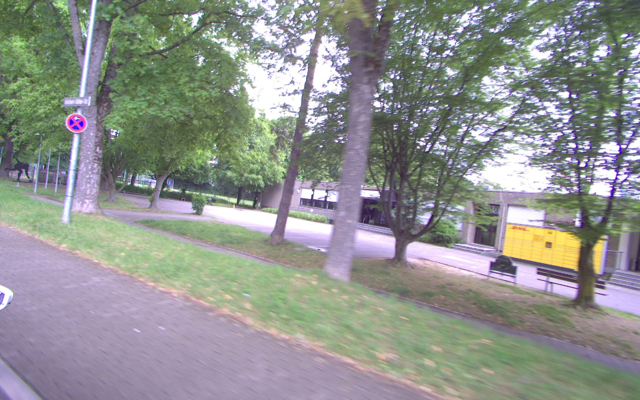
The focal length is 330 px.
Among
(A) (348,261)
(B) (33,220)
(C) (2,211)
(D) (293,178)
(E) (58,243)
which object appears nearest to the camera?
(A) (348,261)

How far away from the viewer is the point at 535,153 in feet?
42.6

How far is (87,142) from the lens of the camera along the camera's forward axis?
1023 cm

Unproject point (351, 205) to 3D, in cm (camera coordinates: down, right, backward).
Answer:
(-6, 51, -548)

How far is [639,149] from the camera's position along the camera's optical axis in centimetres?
824

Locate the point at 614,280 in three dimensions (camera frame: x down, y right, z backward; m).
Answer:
(3.23, 13.84, -15.52)

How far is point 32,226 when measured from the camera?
7.23 meters

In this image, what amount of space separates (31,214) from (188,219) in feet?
39.9

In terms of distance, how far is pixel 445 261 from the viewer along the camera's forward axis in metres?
16.7

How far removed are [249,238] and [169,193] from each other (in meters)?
38.3

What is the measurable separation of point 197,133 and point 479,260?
15686 millimetres

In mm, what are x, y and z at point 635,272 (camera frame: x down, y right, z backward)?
(3081, 15761, -16515)

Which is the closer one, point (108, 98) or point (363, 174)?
point (363, 174)

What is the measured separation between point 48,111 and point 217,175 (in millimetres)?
31602

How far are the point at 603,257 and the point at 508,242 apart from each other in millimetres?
4273

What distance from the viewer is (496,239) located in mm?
22248

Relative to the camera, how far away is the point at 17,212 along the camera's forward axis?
8739mm

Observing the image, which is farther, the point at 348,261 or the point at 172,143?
the point at 172,143

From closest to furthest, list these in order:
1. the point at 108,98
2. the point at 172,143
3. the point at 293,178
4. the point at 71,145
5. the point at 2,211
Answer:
the point at 2,211, the point at 108,98, the point at 293,178, the point at 172,143, the point at 71,145

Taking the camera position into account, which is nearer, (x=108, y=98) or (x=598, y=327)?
(x=598, y=327)

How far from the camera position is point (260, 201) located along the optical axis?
48180 millimetres

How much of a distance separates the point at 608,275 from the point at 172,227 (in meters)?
21.5

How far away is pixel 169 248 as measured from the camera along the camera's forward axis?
646 centimetres
